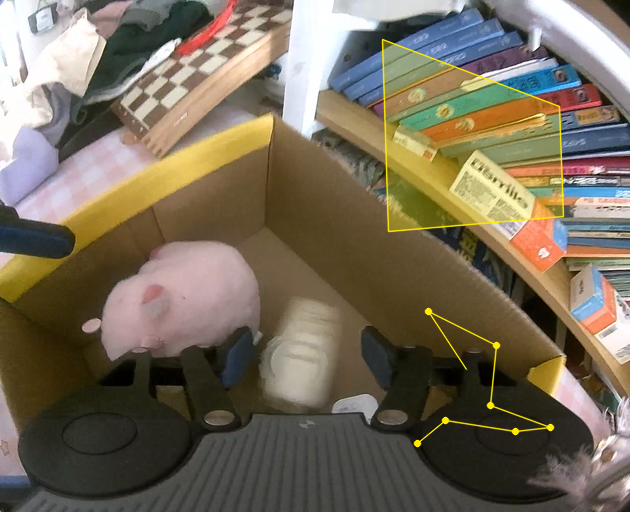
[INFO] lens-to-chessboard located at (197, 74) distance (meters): 0.284
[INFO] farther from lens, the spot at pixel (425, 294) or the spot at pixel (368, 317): spot at pixel (368, 317)
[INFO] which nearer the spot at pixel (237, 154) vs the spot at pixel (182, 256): spot at pixel (182, 256)
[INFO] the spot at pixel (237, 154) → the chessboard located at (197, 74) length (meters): 0.205
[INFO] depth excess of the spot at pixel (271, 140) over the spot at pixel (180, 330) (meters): 0.073
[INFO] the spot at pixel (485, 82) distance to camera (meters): 0.222
